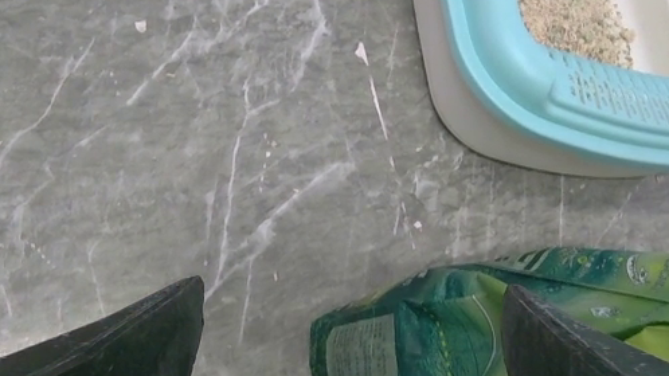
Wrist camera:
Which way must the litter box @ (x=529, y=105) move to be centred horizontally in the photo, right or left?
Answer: left
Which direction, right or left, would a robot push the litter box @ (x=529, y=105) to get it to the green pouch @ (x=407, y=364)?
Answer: left
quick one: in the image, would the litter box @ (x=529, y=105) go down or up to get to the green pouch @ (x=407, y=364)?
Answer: down
